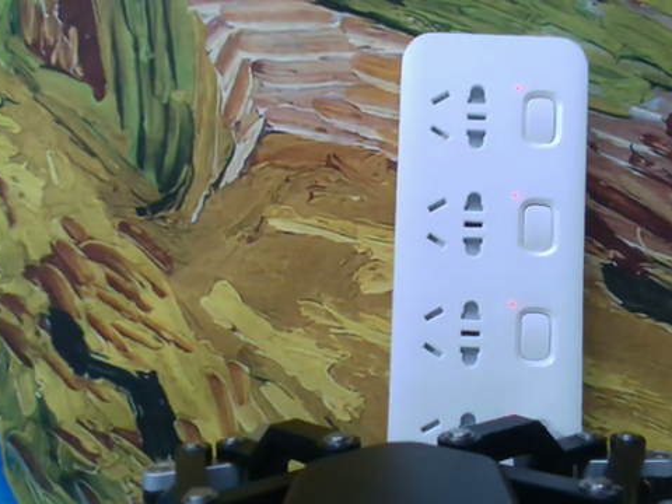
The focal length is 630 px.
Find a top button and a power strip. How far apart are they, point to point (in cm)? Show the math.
Top button: at (538, 119), depth ≈ 24.8 cm
Power strip: at (489, 240), depth ≈ 24.5 cm
Gap in the image plane ≈ 5.1 cm
Depth gap = 24.8 − 24.5 = 0.3 cm
Distance = √(gap in the image plane² + depth gap²) = √(5.1² + 0.3²) = 5.1 cm
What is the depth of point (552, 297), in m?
0.244
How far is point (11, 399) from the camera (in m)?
0.260
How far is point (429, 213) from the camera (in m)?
0.244
